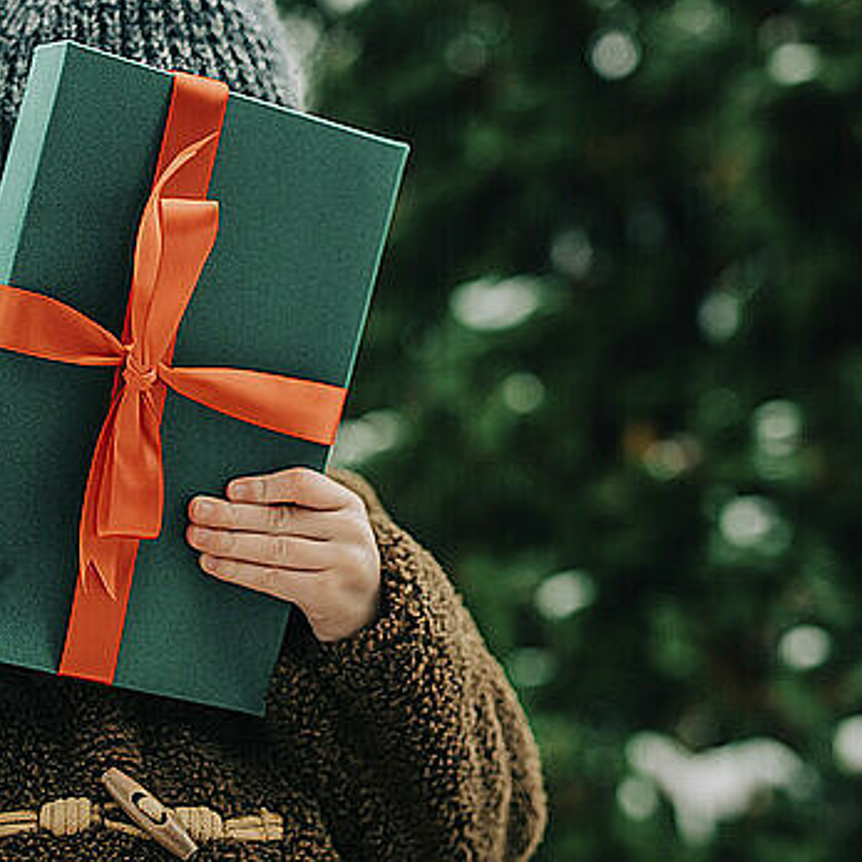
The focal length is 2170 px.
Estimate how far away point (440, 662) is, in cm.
107.8
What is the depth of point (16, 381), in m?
0.981
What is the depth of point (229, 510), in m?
1.016
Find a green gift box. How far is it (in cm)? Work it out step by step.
Location: (224, 321)
Edges: (75, 674), (204, 83)
Size in the image = sqrt((204 - 75)^2 + (674 - 83)^2) = 605 px
Physical size: about 28.0 cm
Distance = focal length * physical size / size in the image = 2170 * 28.0 / 605 = 100.4 cm
